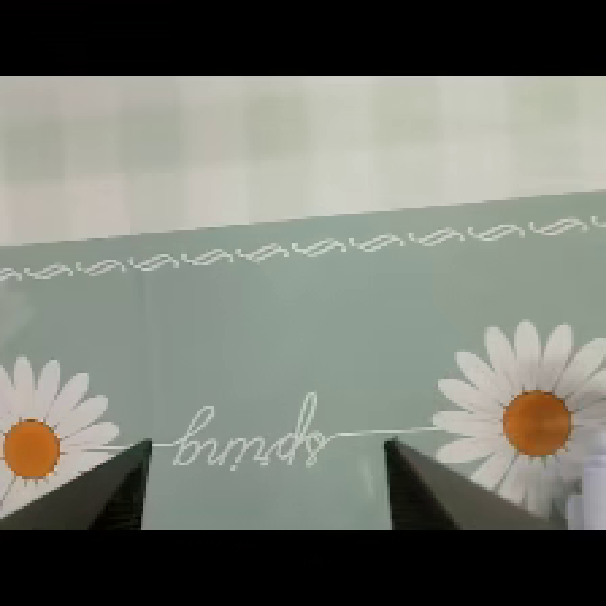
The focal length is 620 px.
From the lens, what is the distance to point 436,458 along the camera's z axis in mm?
374

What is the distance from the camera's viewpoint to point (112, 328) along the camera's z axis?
404 millimetres

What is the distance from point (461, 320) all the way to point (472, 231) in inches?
2.15

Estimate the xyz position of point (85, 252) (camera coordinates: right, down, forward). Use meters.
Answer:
(-0.116, -0.055, 0.406)

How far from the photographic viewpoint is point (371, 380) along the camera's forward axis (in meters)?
0.382

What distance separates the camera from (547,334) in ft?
1.205

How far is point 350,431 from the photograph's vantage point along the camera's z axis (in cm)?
38.3

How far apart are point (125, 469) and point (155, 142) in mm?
283

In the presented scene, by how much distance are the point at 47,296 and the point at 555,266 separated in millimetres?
318

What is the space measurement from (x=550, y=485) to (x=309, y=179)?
0.762 feet

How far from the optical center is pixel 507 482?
366 mm

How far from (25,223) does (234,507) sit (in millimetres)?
230

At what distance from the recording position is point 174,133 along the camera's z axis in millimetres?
398

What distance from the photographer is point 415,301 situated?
0.380m

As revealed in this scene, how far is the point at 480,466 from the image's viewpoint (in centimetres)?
37.0

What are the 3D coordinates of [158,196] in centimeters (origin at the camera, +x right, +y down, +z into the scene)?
(-6.7, -9.1, 39.9)

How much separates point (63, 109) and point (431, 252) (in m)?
0.254

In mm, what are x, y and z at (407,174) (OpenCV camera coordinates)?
(89, -100, 381)
